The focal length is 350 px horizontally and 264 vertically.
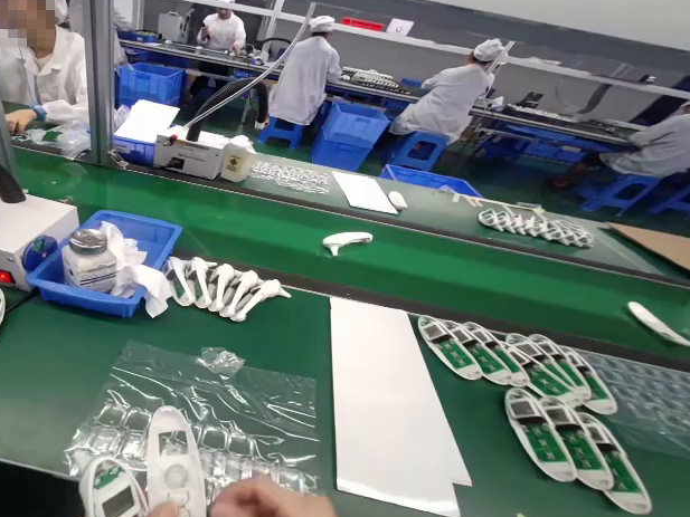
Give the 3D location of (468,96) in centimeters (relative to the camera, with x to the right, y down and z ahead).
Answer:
(95.0, -180.8, 341.7)

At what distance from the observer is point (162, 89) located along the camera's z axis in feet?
8.016

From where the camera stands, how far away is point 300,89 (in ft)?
9.410

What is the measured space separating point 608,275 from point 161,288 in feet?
3.344

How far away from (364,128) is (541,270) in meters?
2.526

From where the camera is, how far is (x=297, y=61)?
9.081 ft

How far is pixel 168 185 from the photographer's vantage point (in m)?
0.778

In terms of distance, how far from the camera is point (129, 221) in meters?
0.467

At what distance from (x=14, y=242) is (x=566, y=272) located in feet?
3.459

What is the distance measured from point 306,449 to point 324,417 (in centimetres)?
4.8

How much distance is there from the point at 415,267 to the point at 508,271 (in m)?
0.220

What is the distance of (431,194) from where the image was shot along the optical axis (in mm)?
1225

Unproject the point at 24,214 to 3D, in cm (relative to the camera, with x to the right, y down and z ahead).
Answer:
(-37.6, -7.2, 31.9)

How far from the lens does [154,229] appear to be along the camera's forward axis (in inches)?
19.31

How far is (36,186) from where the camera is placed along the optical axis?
974 mm

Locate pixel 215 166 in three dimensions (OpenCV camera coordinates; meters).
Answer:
(-0.290, -0.288, 0.763)

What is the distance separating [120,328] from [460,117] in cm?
368.2

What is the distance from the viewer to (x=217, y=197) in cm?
83.5
